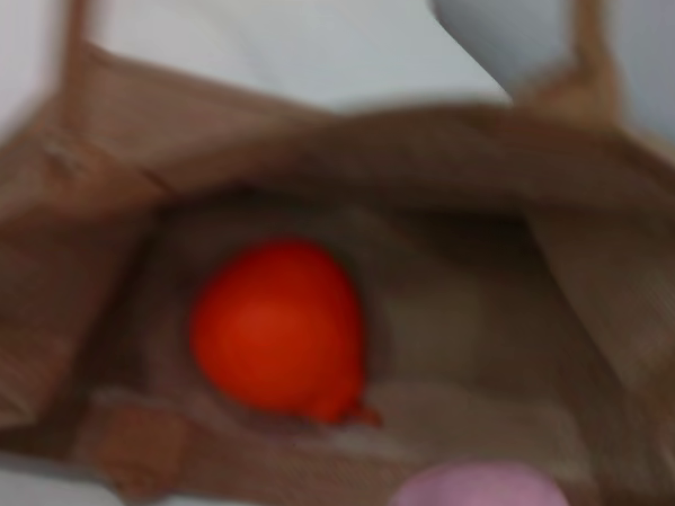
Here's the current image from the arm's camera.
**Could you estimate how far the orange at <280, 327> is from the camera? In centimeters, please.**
It's roughly 32 cm from the lens.

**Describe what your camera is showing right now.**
I see the inside of a brown bag with handles, holding a round red-orange object, with a blurry pink shape at the bottom edge of the view.

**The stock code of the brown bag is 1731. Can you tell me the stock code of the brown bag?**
The brown bag's stock code is 1731.

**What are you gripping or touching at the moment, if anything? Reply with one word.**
Nothing

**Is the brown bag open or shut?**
The brown bag is open.

